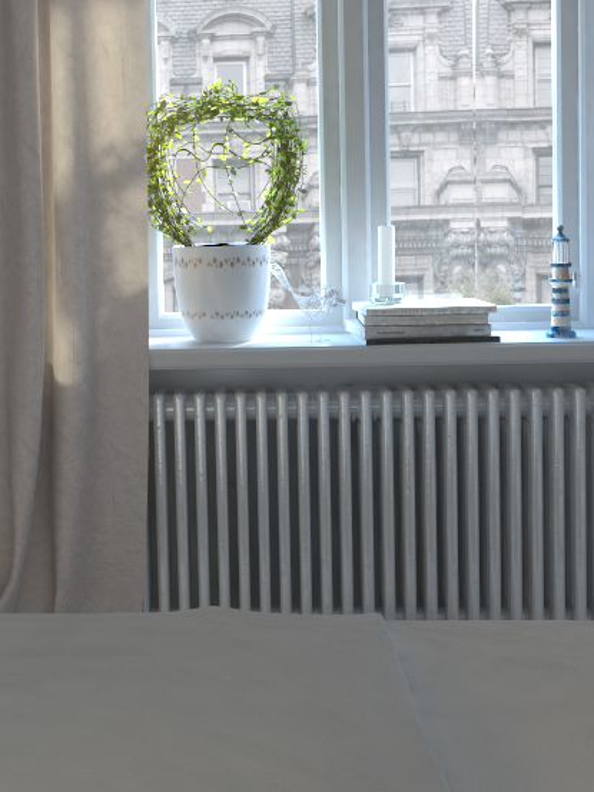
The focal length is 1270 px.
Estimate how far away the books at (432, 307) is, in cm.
270.7
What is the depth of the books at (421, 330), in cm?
271.8
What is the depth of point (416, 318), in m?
2.698
